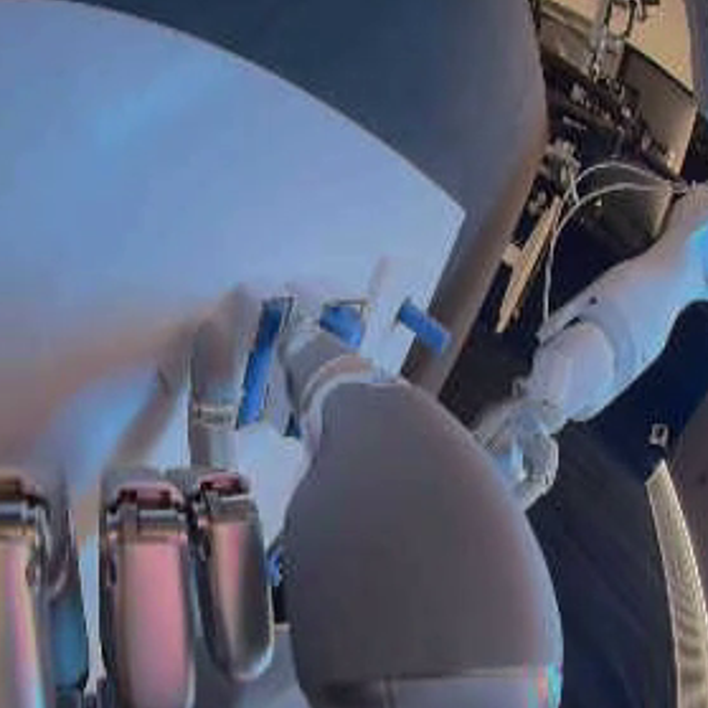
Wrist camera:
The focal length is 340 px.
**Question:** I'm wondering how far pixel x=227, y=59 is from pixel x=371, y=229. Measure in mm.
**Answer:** 126mm or so.

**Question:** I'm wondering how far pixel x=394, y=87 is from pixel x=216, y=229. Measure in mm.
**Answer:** 120mm or so.

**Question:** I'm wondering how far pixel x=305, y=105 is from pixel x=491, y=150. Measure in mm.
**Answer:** 301mm or so.

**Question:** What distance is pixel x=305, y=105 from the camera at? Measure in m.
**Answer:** Depth: 0.127m.

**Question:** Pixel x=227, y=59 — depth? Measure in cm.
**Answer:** Around 9.1cm.

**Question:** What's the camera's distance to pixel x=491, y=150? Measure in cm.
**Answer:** Its depth is about 35.5cm.

